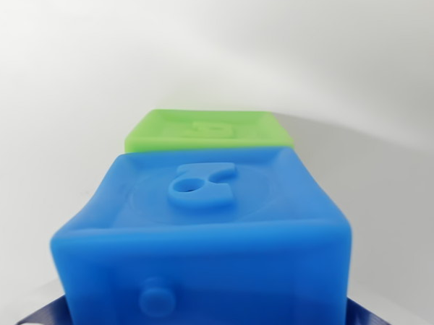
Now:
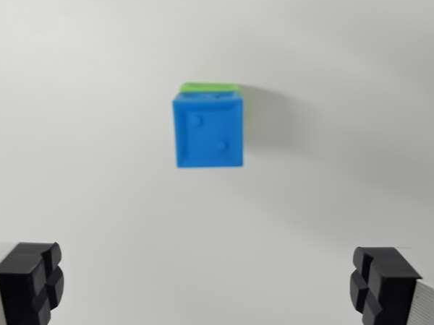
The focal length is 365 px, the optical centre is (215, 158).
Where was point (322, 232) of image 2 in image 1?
out of view
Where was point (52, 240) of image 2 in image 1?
out of view
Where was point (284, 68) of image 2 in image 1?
[384, 75]
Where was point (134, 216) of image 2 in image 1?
out of view
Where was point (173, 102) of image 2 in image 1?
[60, 242]
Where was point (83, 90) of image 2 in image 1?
out of view
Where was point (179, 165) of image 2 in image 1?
out of view
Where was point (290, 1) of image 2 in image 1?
out of view
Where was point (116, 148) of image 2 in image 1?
[6, 248]
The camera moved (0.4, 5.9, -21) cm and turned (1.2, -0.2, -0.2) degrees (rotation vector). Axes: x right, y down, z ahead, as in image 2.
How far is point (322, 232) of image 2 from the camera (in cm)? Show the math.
In image 1: out of view, so can't triangulate
Depth by eye ≈ 41.9 cm
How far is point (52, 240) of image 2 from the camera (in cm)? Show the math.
In image 1: out of view, so can't triangulate
Depth by eye ≈ 42.1 cm
